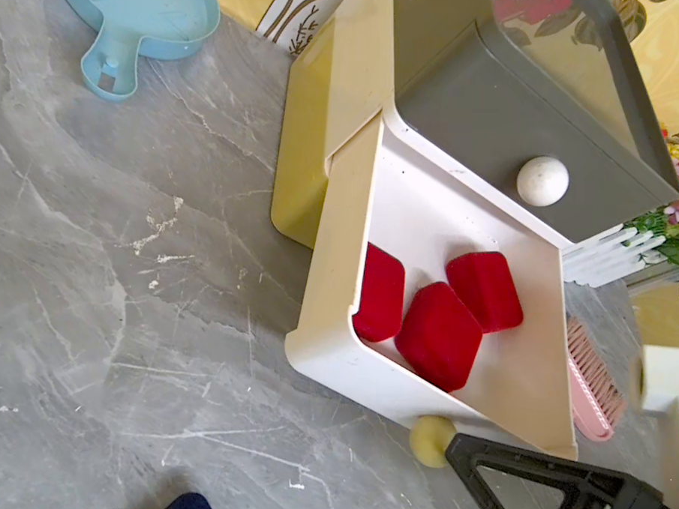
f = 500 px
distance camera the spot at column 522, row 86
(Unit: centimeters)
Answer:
Close to 30.5 cm.
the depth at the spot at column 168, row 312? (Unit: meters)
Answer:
Close to 0.328 m.
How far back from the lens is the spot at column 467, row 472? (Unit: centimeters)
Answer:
27.0 cm or so.
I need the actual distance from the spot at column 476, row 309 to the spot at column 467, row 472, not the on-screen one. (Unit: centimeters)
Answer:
Just about 14.8 cm.
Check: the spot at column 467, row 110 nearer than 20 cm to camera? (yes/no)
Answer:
no
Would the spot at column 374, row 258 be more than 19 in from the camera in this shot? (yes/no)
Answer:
no
